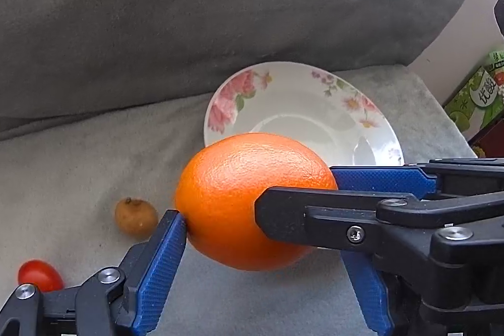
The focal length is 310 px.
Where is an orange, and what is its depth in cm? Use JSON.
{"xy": [222, 181], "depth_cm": 11.6}
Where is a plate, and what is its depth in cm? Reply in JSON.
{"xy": [302, 102], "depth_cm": 29.7}
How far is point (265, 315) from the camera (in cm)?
18.4
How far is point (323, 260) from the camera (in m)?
0.22
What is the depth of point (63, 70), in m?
0.18
